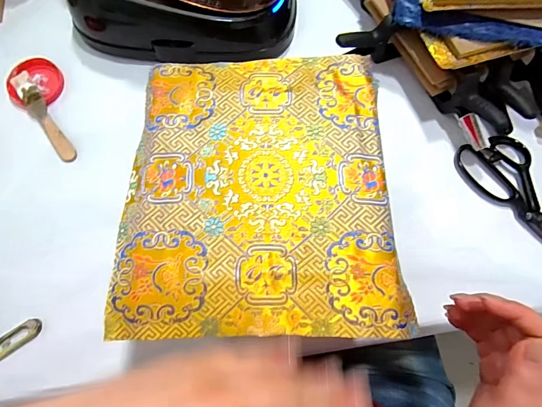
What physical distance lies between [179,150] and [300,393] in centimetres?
18.8

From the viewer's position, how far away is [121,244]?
9.81 inches

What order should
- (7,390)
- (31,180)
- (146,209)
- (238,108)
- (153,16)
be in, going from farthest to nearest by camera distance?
1. (153,16)
2. (31,180)
3. (7,390)
4. (238,108)
5. (146,209)

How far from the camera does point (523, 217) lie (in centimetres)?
39.6

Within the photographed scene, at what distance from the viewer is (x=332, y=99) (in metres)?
0.278

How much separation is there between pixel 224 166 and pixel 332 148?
0.086 m

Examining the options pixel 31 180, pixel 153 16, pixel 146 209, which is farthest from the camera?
pixel 153 16

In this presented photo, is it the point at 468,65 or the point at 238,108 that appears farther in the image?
the point at 468,65

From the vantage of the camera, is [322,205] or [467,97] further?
[467,97]

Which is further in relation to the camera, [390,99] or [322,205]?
[390,99]

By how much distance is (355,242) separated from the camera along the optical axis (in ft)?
0.794

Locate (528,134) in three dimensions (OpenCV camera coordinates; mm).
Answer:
(328, -88, 440)

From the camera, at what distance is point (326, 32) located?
489 millimetres

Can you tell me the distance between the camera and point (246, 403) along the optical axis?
0.168 meters

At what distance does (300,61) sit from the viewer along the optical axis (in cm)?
29.5

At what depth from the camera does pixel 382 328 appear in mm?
231

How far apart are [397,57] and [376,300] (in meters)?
0.358

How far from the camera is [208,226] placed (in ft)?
0.797

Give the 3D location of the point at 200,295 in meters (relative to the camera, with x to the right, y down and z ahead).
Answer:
(-0.049, 0.064, 0.230)

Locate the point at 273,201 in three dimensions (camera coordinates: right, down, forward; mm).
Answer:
(1, -1, 250)

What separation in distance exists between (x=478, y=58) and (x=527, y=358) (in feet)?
1.043

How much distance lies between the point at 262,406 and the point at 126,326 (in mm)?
116

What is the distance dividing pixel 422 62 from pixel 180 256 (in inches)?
14.70
